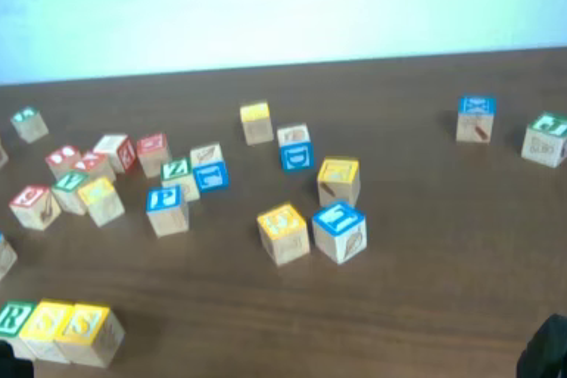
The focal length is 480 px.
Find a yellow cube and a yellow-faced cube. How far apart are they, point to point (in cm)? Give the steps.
Yellow cube: pixel (337, 177), depth ≈ 40.7 cm
Yellow-faced cube: pixel (89, 340), depth ≈ 32.6 cm
Offset in the image plane ≈ 21.8 cm
Depth offset = 40.7 - 32.6 = 8.1 cm
Distance = sqrt(offset in the image plane^2 + depth offset^2) = sqrt(21.8^2 + 8.1^2) = 23.3 cm
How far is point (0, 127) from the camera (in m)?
0.683
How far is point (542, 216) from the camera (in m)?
0.372
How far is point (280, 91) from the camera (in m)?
0.608
